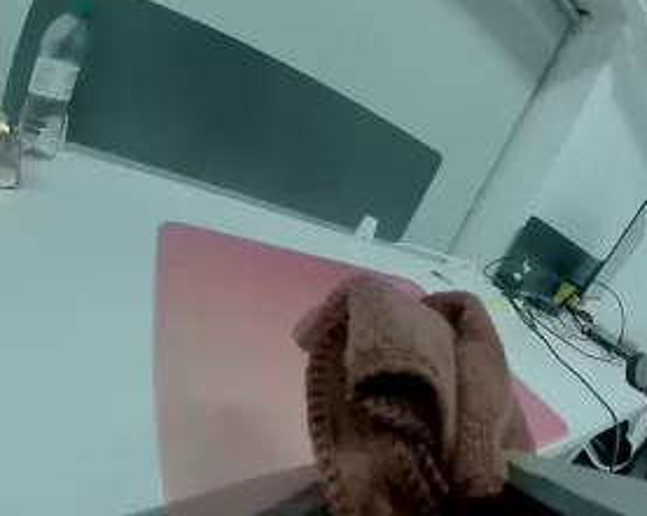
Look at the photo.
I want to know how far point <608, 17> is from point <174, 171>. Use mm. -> About 1426 millimeters apart.
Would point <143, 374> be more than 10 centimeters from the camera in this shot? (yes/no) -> yes
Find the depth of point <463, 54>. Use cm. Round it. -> Roughly 94 centimeters from the viewpoint.
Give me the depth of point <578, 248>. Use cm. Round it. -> 113 centimeters or so.
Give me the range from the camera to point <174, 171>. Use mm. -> Estimated at 607 millimeters.
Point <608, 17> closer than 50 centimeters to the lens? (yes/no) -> no
